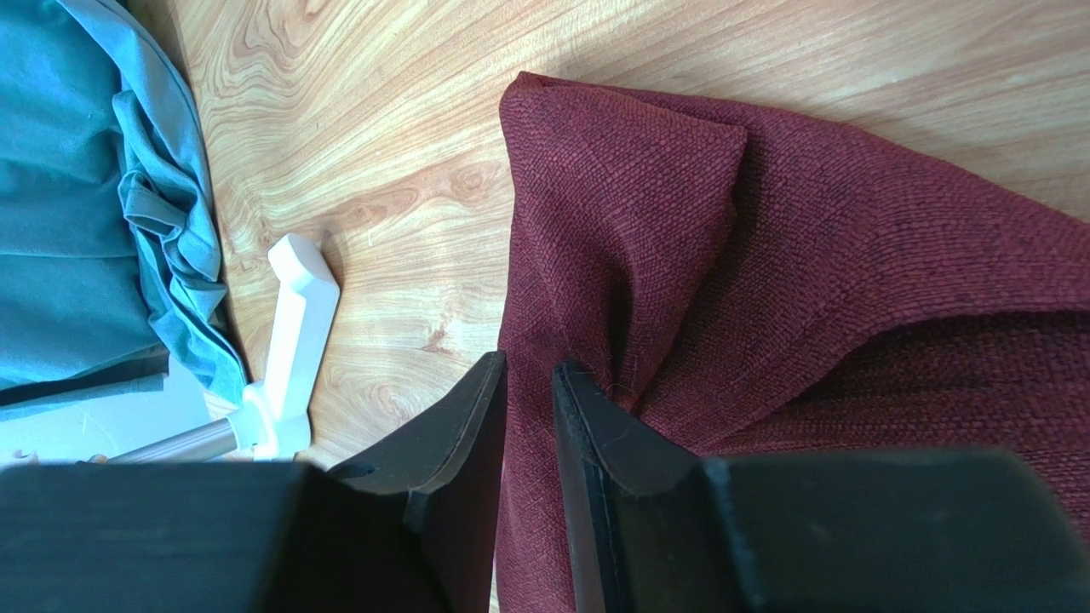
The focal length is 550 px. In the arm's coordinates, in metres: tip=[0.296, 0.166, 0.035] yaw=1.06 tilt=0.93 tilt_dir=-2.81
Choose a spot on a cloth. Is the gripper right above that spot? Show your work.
Cloth: at (807, 295)
Spot straight below the gripper: (597, 341)
Gap right in the image ~ 0.063 m
Gap up in the image ~ 0.032 m
Image right, in the arm's axes = (cos(yaw), sin(yaw)) = (cos(1.06), sin(1.06)) = (0.489, 0.872)
Image up, in the arm's axes = (-sin(yaw), cos(yaw)) = (-0.872, 0.489)
Move = gap right * image right + gap up * image up = 0.063 * (0.489, 0.872) + 0.032 * (-0.872, 0.489) = (0.003, 0.071) m
New position = tip + move = (0.296, 0.166) + (0.003, 0.071) = (0.299, 0.237) m
Length of the move = sqrt(0.003**2 + 0.071**2) = 0.071 m
Lined up (within 0.02 m)? 0.071 >= 0.02, so no
